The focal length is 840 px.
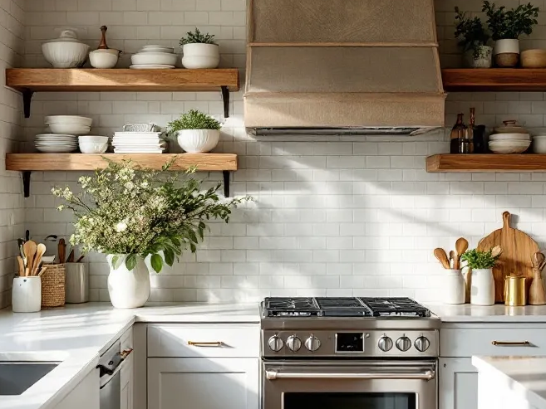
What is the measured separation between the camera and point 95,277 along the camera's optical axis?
4645 mm

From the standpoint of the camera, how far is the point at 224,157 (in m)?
4.38

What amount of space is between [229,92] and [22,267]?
146 centimetres

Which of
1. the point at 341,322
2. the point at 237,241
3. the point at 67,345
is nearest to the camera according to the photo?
the point at 67,345

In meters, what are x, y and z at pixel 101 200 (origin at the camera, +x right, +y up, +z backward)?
(-0.88, 0.02, -4.28)

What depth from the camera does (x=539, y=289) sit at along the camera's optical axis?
4.55 m

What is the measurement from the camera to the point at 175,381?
13.3 feet

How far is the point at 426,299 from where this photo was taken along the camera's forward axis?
15.5 feet

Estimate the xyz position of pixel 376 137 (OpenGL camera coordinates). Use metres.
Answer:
(0.57, 0.37, -4.71)

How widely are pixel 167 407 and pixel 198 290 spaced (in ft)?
2.67

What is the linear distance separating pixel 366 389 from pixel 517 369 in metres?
1.52

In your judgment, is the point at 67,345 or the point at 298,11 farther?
the point at 298,11

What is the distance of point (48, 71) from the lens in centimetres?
432

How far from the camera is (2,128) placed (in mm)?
4276

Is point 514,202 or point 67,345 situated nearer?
point 67,345

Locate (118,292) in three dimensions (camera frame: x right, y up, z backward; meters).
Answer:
(-0.79, -0.45, -4.27)

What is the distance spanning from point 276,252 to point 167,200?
767 millimetres

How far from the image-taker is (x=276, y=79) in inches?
165

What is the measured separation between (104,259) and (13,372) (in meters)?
1.77

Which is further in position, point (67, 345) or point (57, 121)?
point (57, 121)

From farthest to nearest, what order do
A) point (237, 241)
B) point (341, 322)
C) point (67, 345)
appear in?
point (237, 241)
point (341, 322)
point (67, 345)

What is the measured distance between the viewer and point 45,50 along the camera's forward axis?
444 cm

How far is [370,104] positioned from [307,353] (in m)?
1.25
